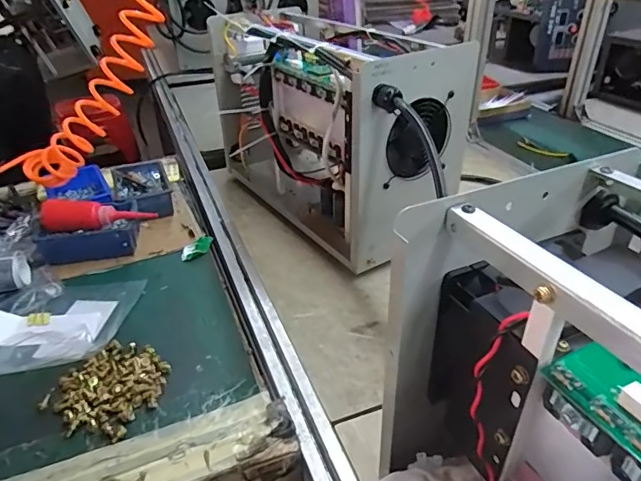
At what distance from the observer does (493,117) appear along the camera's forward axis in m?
1.265

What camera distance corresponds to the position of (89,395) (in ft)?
1.708

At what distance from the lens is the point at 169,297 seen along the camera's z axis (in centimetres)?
68.1

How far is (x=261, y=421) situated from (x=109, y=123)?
2.193m

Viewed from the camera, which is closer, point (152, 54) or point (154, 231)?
point (154, 231)

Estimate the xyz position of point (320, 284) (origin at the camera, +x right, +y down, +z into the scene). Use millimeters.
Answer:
(0, 65, 717)

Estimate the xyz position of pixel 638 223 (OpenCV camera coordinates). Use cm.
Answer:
(21.4, -1.1, 32.6)

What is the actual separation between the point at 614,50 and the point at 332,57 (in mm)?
1204

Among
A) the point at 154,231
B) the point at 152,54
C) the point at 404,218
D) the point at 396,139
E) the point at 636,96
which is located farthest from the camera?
the point at 152,54

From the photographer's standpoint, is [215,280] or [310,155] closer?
[215,280]

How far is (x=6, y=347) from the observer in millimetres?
596

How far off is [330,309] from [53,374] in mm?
346

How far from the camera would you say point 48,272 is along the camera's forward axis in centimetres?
74.6

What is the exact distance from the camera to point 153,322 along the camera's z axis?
0.629 m

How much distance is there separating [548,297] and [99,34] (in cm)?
194.9

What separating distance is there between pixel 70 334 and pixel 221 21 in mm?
604

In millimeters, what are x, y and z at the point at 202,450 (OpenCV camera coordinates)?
(-115, 205, 473)

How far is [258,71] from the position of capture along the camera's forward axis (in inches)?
32.00

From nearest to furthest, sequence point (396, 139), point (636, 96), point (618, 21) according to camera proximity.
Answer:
point (396, 139), point (636, 96), point (618, 21)

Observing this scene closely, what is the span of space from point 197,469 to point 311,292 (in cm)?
30.2

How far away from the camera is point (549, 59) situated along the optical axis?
1744 millimetres

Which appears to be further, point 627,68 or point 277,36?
point 627,68

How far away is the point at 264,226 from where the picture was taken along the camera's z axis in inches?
34.56
